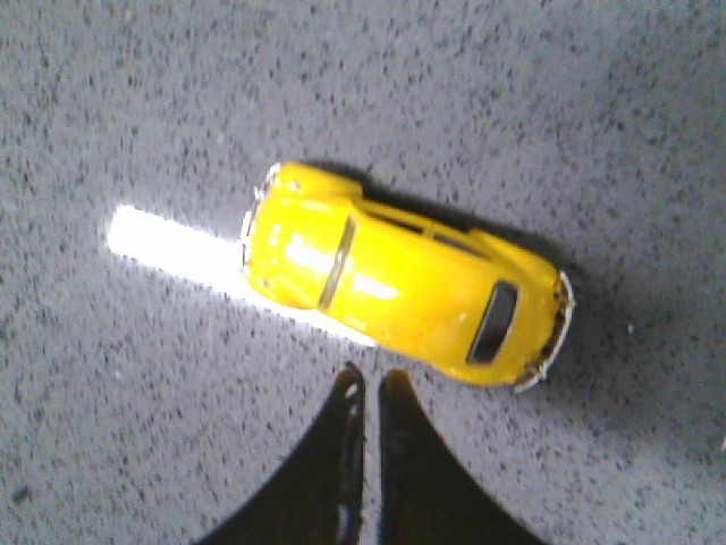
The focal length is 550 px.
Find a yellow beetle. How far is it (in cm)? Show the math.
Pixel: (470, 303)
Edge pixels: (250, 211), (561, 344)
Apparent size = sqrt((561 - 250)^2 + (344 - 211)^2) = 338 px
Physical size: about 10.7 cm
Depth = focal length * physical size / apparent size = 550 * 10.7 / 338 = 17.4 cm
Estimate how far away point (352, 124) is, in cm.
19.2
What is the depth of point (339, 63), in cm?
19.1
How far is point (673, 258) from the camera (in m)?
0.177
